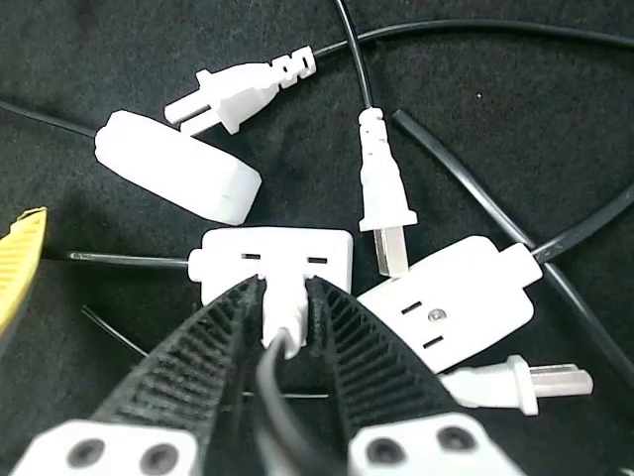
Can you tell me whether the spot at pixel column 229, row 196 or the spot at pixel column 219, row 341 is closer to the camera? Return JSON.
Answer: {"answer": "spot at pixel column 219, row 341"}
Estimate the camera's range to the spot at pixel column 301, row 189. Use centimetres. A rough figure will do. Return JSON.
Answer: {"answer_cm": 16}
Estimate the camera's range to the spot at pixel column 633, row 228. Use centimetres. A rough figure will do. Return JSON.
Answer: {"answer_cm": 14}
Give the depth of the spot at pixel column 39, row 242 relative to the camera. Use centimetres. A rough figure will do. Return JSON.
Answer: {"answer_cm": 16}
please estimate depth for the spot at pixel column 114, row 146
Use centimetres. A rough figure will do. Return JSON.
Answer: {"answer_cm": 15}
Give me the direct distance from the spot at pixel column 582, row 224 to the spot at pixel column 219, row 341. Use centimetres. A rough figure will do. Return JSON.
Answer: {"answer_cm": 11}
